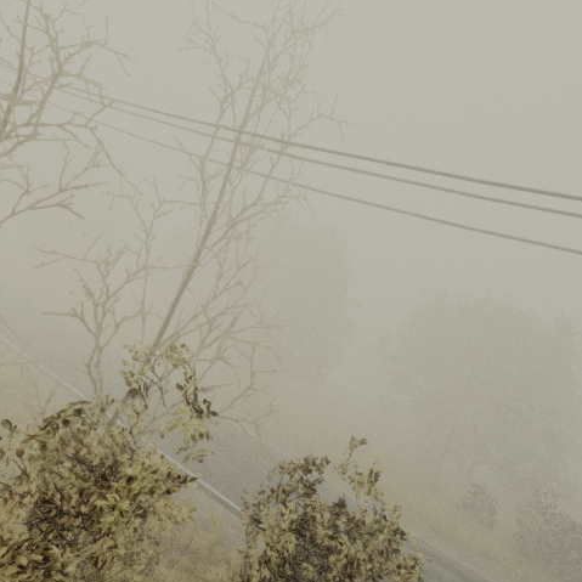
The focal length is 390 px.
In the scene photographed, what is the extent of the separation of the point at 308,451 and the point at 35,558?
2179 cm

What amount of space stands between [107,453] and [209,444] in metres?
14.6

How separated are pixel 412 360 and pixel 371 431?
9337mm

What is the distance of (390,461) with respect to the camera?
29.9 m

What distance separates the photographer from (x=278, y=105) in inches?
366

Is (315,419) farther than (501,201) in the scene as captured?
Yes

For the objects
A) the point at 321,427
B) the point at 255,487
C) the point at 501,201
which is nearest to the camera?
the point at 501,201

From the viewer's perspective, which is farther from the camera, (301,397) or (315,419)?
(301,397)

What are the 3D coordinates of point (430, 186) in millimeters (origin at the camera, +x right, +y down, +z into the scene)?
(3130, -2320, 8211)

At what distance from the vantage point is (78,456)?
562 centimetres

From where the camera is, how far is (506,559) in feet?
64.6

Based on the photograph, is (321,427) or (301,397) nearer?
(321,427)

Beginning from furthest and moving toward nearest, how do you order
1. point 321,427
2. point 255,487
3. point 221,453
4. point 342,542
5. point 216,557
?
point 321,427, point 221,453, point 255,487, point 216,557, point 342,542

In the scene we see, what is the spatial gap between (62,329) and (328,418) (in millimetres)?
21895

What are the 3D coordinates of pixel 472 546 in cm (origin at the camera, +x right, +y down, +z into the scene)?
(905, 1255, 1951)

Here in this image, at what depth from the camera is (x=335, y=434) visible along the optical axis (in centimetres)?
3087

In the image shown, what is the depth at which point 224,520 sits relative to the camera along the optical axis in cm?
1391
